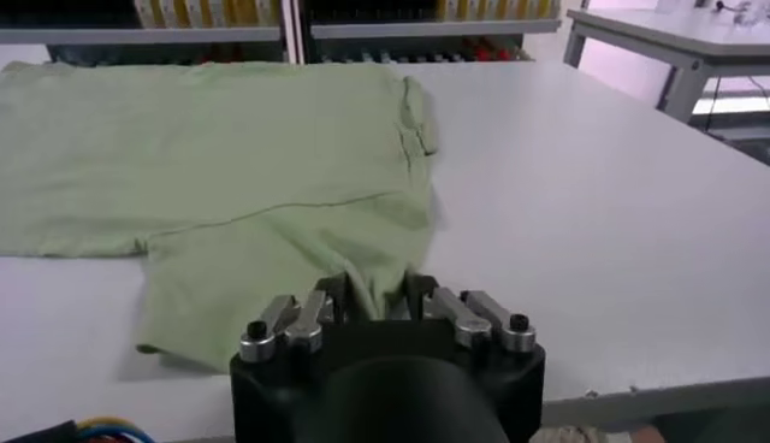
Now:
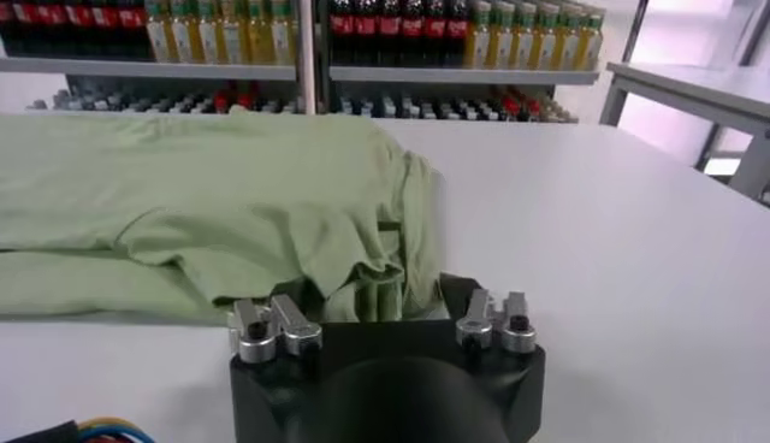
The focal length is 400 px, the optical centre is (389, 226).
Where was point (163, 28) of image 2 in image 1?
out of view
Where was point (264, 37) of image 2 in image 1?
out of view
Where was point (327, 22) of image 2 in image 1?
out of view
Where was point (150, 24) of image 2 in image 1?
out of view
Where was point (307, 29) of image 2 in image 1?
out of view
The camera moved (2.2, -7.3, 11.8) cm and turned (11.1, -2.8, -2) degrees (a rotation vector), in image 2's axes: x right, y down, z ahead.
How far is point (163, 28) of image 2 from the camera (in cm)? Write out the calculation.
Same point in image 1: out of view, so can't triangulate
Depth by eye ≈ 116.2 cm
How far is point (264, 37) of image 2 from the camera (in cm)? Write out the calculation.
Same point in image 1: out of view, so can't triangulate
Depth by eye ≈ 120.2 cm
